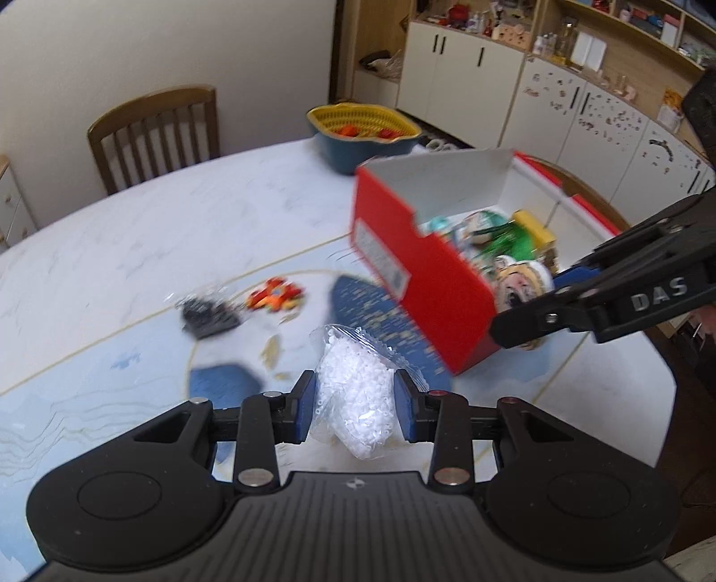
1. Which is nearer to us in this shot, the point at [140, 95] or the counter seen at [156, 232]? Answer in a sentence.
Between the point at [140, 95] and the counter seen at [156, 232], the one more in the foreground is the counter seen at [156, 232].
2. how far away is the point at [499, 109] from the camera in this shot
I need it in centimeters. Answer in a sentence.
In camera coordinates, the point at [499, 109] has a depth of 173.4 centimeters.
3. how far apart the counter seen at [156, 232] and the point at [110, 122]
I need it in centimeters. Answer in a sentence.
The counter seen at [156, 232] and the point at [110, 122] sit about 72.1 centimeters from each other.
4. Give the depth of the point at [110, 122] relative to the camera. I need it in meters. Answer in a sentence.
The point at [110, 122] has a depth from the camera of 0.707 meters.
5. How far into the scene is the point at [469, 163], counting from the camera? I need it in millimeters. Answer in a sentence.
In this image, the depth of the point at [469, 163] is roughly 404 millimeters.
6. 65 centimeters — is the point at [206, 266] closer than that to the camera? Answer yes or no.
Yes
